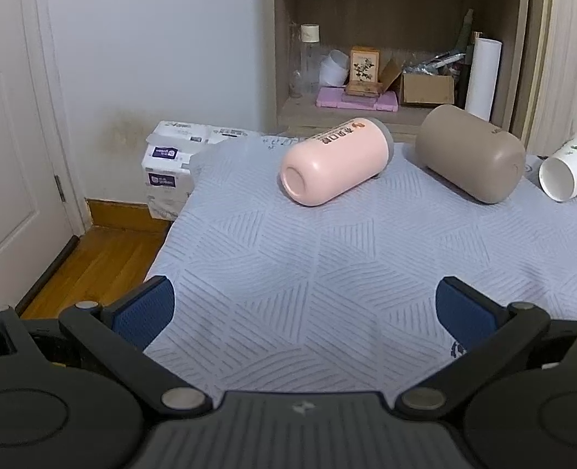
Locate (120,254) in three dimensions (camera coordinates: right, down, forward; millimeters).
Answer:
(-617, 87, 1426)

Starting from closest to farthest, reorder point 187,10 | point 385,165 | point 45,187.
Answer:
1. point 385,165
2. point 187,10
3. point 45,187

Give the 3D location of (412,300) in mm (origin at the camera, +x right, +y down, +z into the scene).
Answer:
(89, 50, 286)

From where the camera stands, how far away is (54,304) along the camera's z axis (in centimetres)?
121.9

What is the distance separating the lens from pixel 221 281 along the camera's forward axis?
0.997ft

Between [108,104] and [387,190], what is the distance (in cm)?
113.5

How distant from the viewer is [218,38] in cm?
104.6

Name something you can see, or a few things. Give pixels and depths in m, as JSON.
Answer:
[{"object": "table", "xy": [350, 263], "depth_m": 0.321}]

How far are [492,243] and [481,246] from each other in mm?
15

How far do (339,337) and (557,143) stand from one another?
65.9cm

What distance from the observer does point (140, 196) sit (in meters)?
1.435

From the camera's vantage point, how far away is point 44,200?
1.252 m

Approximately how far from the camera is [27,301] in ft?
3.911

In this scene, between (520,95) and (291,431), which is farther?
(520,95)

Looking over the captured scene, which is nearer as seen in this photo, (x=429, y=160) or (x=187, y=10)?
(x=429, y=160)

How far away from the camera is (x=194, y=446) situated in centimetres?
5.3

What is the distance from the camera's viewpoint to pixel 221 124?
120.8 centimetres

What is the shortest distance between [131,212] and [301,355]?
1.382 metres
